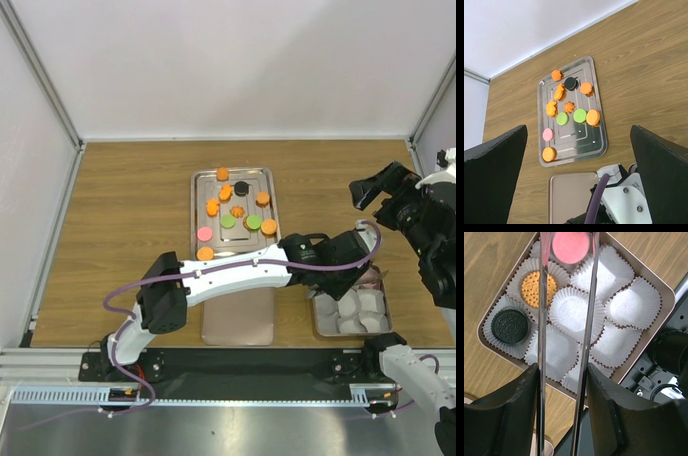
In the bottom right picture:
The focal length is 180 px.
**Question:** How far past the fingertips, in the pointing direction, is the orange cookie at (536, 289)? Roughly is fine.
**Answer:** 130 millimetres

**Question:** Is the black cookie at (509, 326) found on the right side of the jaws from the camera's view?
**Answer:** nope

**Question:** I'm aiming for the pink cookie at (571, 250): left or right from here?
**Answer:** right

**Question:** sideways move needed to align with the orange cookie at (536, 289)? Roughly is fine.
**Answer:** left by 35 millimetres

